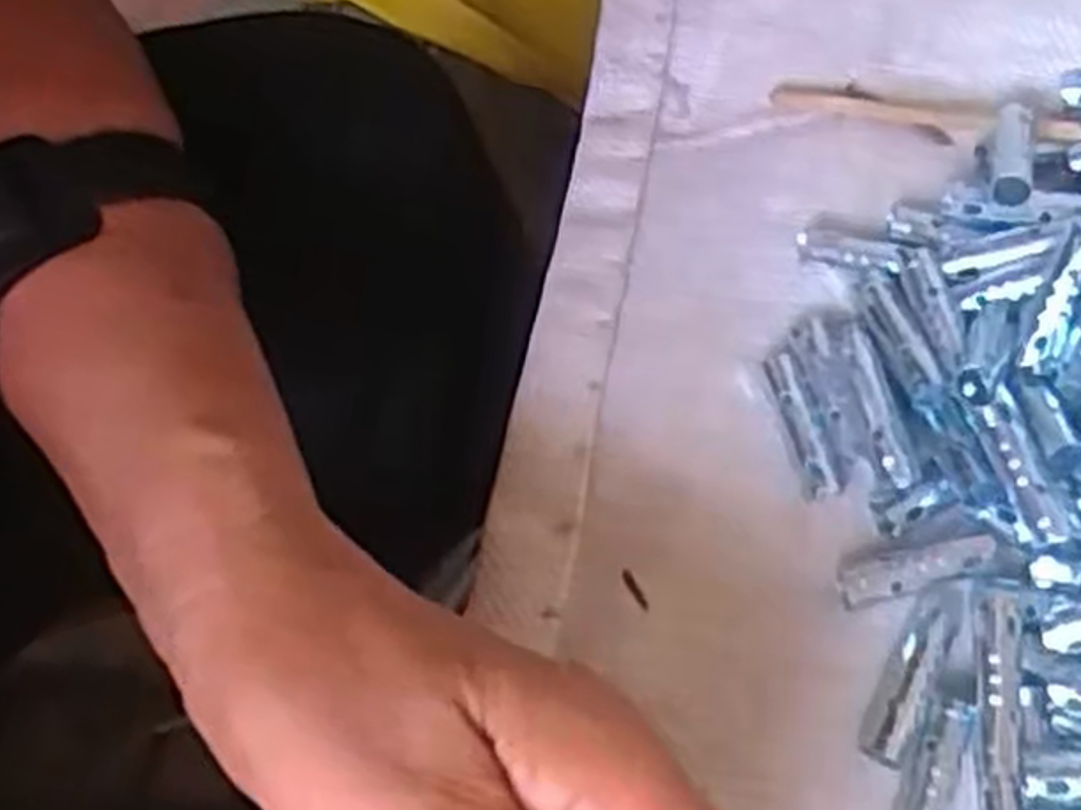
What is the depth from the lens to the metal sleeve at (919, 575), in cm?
30.6
